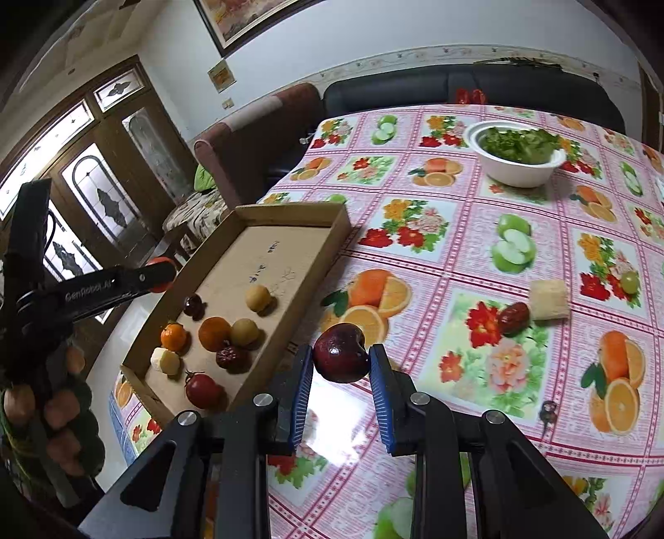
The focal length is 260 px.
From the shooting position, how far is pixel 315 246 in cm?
30.3

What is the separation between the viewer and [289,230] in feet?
1.121

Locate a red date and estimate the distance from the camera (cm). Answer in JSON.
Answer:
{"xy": [513, 317], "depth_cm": 15.7}

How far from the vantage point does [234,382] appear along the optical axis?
0.212m

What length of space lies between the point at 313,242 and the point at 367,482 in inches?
10.20

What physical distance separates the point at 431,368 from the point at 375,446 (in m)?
0.070

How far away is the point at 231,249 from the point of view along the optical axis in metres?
0.362

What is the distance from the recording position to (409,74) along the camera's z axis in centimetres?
103.0

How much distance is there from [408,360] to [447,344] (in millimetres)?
33

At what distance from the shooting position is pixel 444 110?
0.371 metres

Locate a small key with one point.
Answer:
(547,411)

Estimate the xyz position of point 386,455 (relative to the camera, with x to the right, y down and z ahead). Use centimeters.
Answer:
(3.2, 11.4, 14.2)

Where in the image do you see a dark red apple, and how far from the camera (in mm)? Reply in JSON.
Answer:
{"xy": [340, 358], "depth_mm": 107}

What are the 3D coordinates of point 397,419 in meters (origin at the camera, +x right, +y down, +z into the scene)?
(0.018, 0.041, 0.069)

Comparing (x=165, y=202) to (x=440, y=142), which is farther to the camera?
(x=165, y=202)

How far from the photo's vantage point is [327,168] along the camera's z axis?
439mm

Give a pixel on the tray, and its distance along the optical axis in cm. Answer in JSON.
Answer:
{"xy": [332, 244], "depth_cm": 26.6}

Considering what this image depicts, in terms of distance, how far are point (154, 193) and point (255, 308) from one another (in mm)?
3128

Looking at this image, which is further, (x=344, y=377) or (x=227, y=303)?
(x=227, y=303)

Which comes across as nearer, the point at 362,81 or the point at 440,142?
the point at 440,142

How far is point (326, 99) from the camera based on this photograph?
1.325 meters
